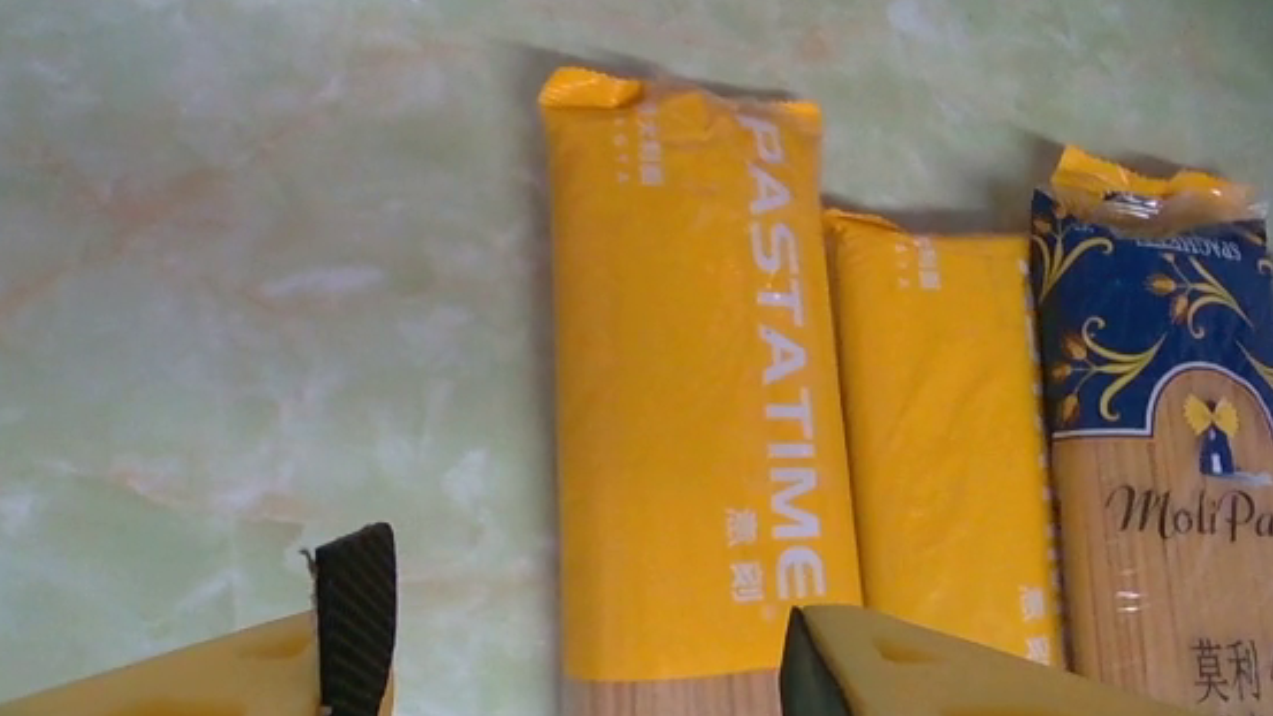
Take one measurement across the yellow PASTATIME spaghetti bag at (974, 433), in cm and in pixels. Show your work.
True size: about 5.4 cm
Opposite edges: (849, 446), (1042, 427)
Size in pixels = sqrt((1042 - 849)^2 + (446 - 427)^2) = 194 px
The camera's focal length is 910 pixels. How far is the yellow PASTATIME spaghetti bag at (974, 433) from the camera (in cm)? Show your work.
Distance = focal length * true size / size in pixels = 910 * 5.4 / 194 = 25.3 cm
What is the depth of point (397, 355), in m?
0.23
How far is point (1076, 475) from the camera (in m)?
0.24
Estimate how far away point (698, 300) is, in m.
0.23
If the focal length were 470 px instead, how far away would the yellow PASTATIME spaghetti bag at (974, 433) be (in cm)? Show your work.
Distance = focal length * true size / size in pixels = 470 * 5.4 / 194 = 13.1 cm
